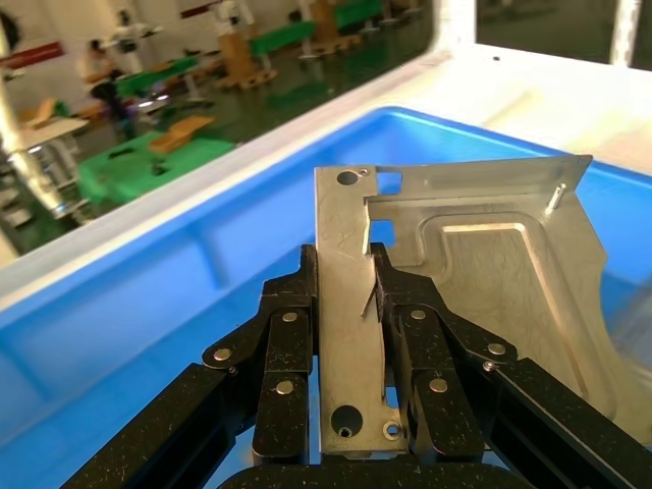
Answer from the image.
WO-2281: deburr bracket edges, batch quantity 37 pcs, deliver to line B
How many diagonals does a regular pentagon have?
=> Five
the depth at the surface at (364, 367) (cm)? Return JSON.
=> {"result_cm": 13.1}
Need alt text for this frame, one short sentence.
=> A black gripper holds a stamped metal part over a blue bin, with green-topped tables blurred behind.
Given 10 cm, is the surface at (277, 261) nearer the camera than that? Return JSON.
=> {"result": false}
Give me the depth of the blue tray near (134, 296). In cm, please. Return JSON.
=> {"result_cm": 25.0}
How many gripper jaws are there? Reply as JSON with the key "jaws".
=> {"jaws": 2}
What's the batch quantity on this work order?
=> 37 pcs
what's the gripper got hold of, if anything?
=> A bent sheet-metal part with holes
